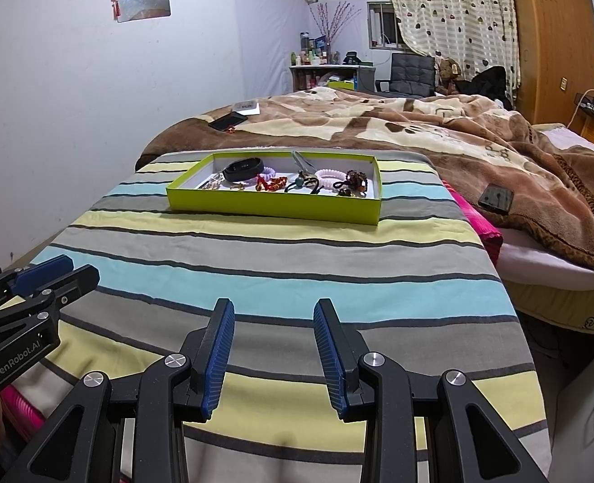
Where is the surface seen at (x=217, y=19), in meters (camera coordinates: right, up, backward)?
(-0.547, 1.651, -1.518)

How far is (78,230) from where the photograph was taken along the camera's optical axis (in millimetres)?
329

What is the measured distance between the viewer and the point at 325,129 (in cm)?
89.4

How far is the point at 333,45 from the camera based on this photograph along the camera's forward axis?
2377 mm

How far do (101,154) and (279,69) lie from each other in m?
1.799

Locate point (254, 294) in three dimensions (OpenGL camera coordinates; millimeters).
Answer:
(-36, -45, -231)

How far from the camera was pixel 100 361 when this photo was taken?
0.162 meters

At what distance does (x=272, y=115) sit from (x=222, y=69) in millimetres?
1141

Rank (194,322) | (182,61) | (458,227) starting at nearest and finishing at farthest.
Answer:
(194,322)
(458,227)
(182,61)

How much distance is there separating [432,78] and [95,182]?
107.23 inches

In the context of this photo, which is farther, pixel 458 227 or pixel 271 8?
pixel 271 8

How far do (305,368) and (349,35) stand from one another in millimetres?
3076

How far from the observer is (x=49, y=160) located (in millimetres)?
980

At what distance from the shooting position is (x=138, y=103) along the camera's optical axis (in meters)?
1.332

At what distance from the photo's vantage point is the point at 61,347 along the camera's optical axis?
0.543ft

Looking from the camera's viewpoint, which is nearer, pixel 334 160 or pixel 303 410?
pixel 303 410

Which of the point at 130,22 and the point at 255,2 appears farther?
the point at 255,2

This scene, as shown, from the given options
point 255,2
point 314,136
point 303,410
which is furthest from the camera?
point 255,2

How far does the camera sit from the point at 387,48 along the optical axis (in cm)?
217.3

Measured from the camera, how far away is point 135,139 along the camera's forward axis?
1.408m

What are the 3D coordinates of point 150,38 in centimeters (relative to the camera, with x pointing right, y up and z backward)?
(-86.9, 126.0, -119.4)

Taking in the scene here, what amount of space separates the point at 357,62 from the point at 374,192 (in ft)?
8.273

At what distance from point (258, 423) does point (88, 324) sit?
0.572 feet
